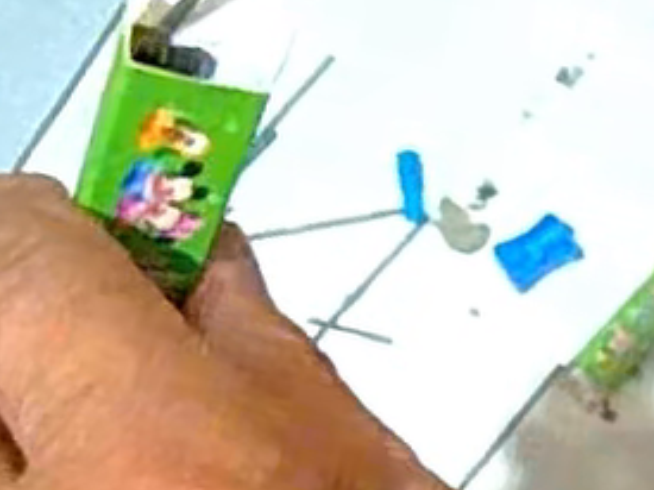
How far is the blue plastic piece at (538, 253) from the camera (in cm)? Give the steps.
Endpoints: (503, 274), (574, 232)
Physical span ~ 3.2 cm
Span in the image = sqrt((574 - 503)**2 + (274 - 232)**2) = 82 px
Focal length ~ 1600 px
Depth = focal length * physical span / span in the image = 1600 * 3.2 / 82 = 62.4 cm
